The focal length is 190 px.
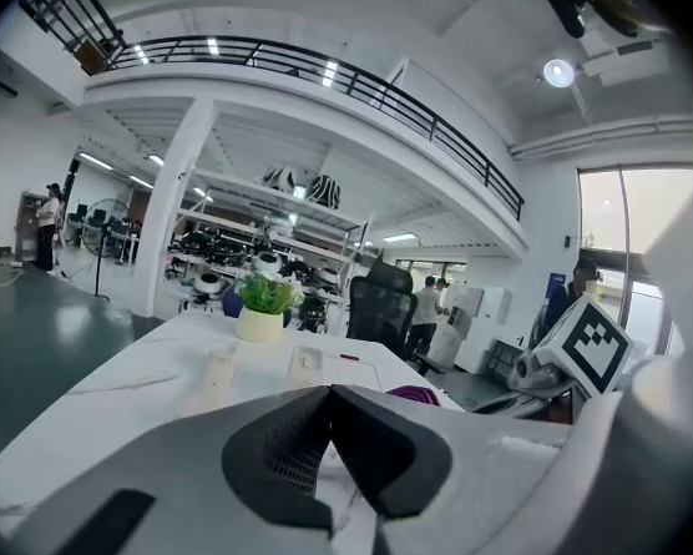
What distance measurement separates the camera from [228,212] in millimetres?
5715

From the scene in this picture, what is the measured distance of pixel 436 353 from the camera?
12.186ft

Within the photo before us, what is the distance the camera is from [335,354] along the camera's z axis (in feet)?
1.099

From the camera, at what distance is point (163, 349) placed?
0.809ft

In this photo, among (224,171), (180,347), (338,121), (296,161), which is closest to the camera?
(180,347)

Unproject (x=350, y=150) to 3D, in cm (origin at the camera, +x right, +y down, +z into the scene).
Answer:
(6.8, -141.9, 190.8)

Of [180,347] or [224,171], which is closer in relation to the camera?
[180,347]

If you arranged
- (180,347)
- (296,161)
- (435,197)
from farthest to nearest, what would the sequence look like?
(296,161), (435,197), (180,347)

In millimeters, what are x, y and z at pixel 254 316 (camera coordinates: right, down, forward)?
(-222, 93, 419)

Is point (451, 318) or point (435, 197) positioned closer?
point (435, 197)

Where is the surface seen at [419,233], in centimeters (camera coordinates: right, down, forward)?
(177.5, -106.9, 445.5)

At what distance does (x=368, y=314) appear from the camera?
48.72 inches

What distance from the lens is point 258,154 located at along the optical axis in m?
2.743

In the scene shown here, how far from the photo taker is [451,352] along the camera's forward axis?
11.206 feet

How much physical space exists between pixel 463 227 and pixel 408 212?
1.098 meters

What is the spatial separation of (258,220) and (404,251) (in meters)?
4.899

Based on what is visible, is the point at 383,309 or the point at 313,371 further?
the point at 383,309

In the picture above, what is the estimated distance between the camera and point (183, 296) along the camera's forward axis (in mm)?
1558

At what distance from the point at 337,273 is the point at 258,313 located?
1.679 m

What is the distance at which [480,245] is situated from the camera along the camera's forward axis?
3.724 metres

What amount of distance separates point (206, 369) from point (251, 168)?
167.02 inches

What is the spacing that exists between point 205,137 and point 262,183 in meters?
0.867

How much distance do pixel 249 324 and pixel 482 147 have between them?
14.205ft
